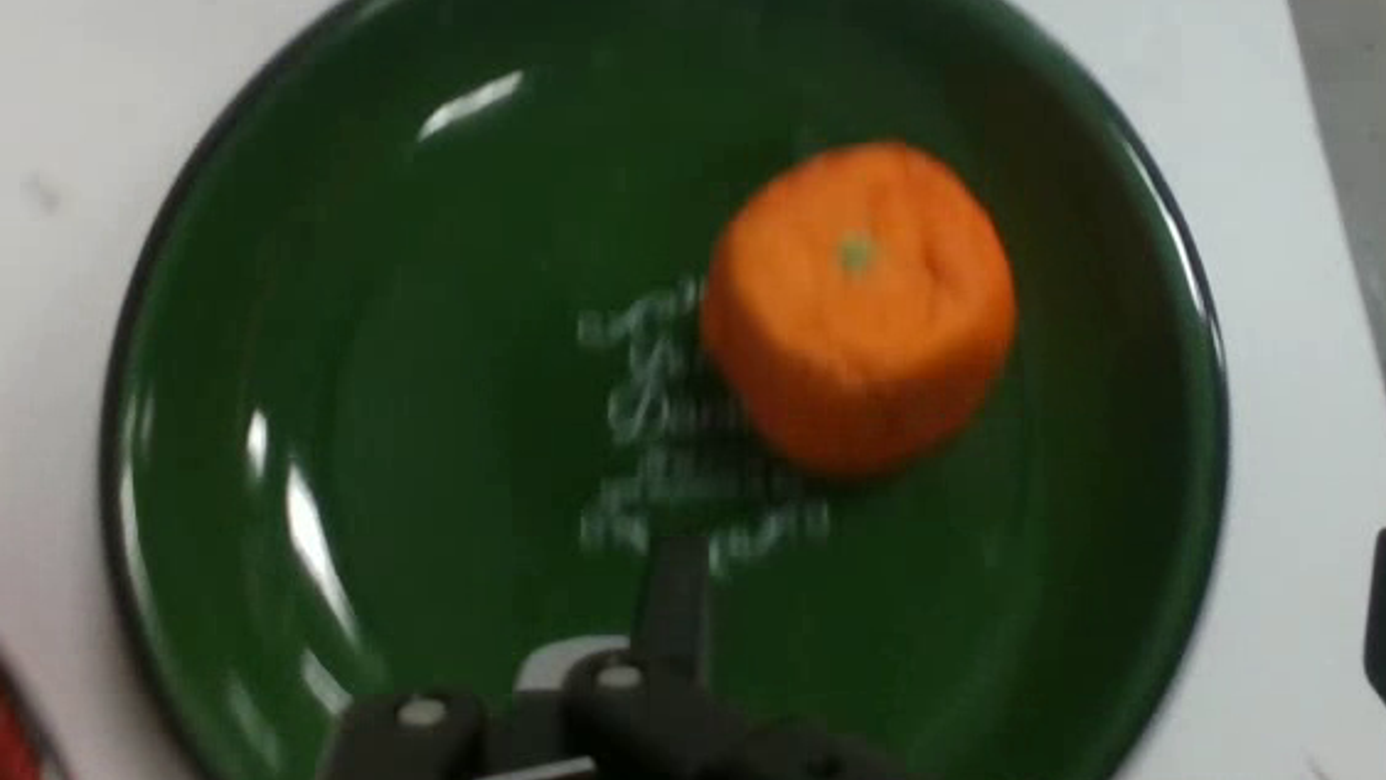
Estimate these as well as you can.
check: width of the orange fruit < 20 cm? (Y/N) Y
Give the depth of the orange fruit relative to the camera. around 29.5 cm
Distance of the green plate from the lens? around 32.1 cm
